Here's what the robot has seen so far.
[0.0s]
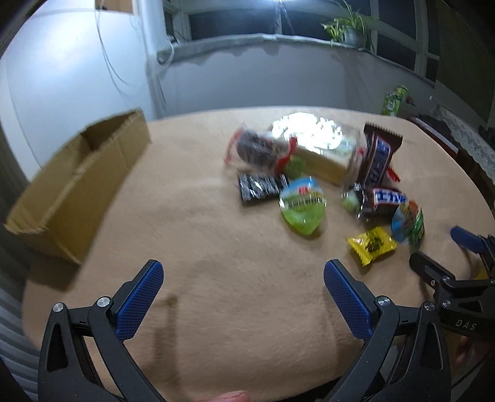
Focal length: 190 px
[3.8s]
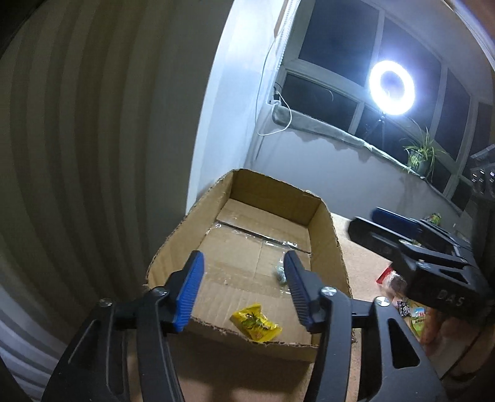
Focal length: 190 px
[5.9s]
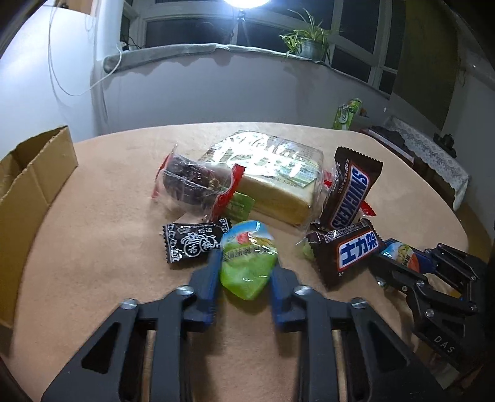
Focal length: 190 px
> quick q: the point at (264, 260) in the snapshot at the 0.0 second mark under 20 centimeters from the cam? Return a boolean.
True
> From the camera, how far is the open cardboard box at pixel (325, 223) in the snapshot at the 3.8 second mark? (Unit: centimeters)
I'd estimate 27.1 centimeters.
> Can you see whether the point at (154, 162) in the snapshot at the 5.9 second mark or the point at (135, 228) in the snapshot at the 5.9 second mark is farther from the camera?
That's the point at (154, 162) in the snapshot at the 5.9 second mark.
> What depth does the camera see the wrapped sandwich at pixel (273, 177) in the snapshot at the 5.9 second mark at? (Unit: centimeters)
The depth is 15.5 centimeters.
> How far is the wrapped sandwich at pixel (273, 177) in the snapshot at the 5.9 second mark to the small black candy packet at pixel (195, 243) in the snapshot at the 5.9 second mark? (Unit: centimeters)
Somewhere around 8.1 centimeters.
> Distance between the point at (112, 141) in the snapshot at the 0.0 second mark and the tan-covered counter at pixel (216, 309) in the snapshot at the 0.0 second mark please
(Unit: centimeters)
About 22.4 centimeters apart.
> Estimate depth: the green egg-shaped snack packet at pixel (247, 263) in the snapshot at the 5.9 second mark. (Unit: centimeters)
Around 10.4 centimeters.
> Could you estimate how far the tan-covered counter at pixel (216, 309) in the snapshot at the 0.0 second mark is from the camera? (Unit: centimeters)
The depth is 11.4 centimeters.
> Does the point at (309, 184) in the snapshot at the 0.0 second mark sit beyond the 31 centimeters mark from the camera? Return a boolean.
False
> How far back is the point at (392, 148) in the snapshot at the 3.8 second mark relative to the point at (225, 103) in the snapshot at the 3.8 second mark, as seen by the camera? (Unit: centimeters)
51.2 centimeters behind.
